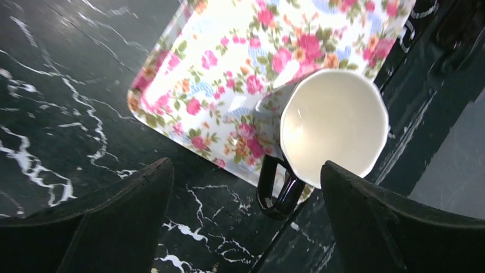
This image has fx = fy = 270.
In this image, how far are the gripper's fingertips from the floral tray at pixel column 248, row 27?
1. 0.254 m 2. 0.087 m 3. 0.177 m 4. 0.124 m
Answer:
3
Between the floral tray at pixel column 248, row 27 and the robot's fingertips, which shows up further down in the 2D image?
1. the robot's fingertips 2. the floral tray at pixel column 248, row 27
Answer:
1
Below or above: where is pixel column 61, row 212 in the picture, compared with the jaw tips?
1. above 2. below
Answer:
2
